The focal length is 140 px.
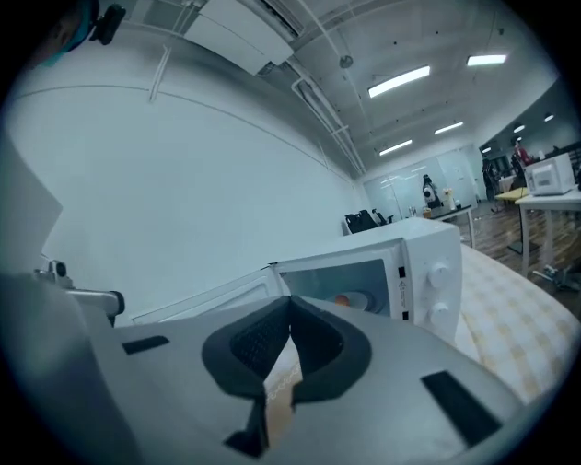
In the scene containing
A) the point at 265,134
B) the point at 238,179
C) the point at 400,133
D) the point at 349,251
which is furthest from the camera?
the point at 400,133

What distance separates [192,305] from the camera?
0.226 meters

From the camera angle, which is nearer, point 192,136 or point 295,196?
point 192,136

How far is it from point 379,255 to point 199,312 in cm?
37.8

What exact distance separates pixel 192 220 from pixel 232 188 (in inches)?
12.29

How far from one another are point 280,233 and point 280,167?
64.9 centimetres

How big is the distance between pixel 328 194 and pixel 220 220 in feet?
5.690

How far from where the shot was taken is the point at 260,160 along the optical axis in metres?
1.015

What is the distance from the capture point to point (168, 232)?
0.457 metres

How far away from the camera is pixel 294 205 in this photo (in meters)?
1.226

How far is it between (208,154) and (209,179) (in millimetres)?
173

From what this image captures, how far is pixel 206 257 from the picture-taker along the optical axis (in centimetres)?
56.5

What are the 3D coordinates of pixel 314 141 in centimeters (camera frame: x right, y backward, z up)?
(45.0, -232.3, 171.9)

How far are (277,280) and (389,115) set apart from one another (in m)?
5.221

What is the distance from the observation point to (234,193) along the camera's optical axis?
76.4 centimetres

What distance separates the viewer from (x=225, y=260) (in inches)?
24.79

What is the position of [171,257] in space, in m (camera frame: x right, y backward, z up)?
(-0.469, -0.448, -0.099)

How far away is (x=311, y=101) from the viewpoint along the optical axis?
145.0 cm

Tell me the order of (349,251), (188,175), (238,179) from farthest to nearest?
(238,179) → (188,175) → (349,251)

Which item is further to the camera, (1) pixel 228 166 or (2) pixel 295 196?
(2) pixel 295 196

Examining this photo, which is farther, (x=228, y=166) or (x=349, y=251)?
(x=228, y=166)

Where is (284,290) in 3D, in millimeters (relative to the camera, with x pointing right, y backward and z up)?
(-20, -406, -177)

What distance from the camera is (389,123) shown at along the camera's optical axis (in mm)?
3229
